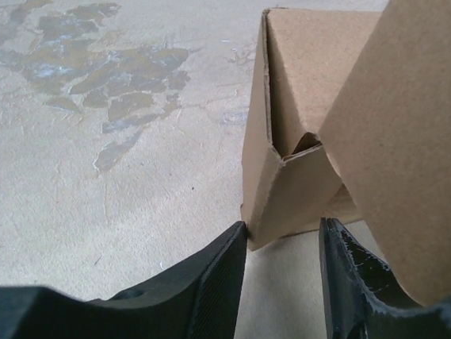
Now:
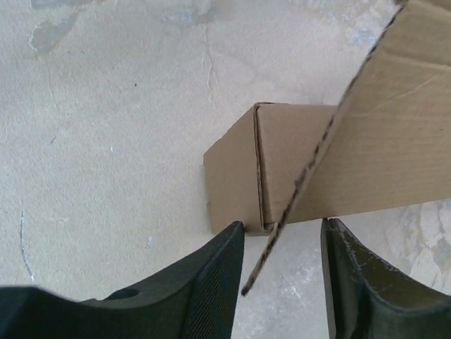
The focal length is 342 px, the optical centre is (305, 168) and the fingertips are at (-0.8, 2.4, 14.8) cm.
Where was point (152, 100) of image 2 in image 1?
[210, 202]
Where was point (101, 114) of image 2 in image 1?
[153, 225]
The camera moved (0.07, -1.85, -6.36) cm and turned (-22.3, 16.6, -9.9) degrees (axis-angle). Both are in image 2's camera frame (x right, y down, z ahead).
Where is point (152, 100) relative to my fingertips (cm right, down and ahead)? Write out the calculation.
Same point in image 1: (210, 202)
Lens distortion: small
Corrected for the turn = (210, 202) rotated by (22.3, -16.6, 9.9) degrees = (88, 30)
Parallax in y = 30 - 100 = -70 px
Pixels from centre = 30 - 168 = -138 px
Depth = (focal length * move down - pixels from centre * move ahead) / parallax = (342 * (-1.85) - (-138) * (-6.36)) / (-70) = (-632.7 - 877.68) / (-70) = -1510.38 / (-70) = 21.6 cm
Right of the camera = (x - centre x) * depth / focal length = (152 - 305) * 21.6 / 342 = -9.7 cm
Down from the camera = (y - centre y) * depth / focal length = (100 - 168) * 21.6 / 342 = -4.3 cm
From the fingertips = (right, down, depth) - fingertips = (-9.7, -4.3, 21.6) - (-0.8, 2.4, 14.8) = (-8.9, -6.7, 6.8) cm
If I closed now, would that point be between the fingertips? no
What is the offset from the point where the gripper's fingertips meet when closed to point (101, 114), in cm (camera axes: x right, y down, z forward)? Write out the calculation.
Same point in image 1: (153, 225)
Lens distortion: small
Corrected for the turn = (153, 225) rotated by (22.3, -16.6, 9.9) degrees = (7, 43)
Parallax in x = 7 - 101 = -94 px
Pixels from centre = 7 - 305 = -298 px
Depth = (focal length * move right - pixels from centre * move ahead) / parallax = (342 * 0.07 - (-298) * (-6.36)) / (-94) = (23.94 - 1895.28) / (-94) = -1871.34 / (-94) = 19.9 cm
Right of the camera ≈ -12.0 cm
Down from the camera ≈ -3.2 cm
From the fingertips = (right, down, depth) - fingertips = (-12.0, -3.2, 19.9) - (-0.8, 2.4, 14.8) = (-11.2, -5.6, 5.1) cm
If I closed now, would that point be between the fingertips? no
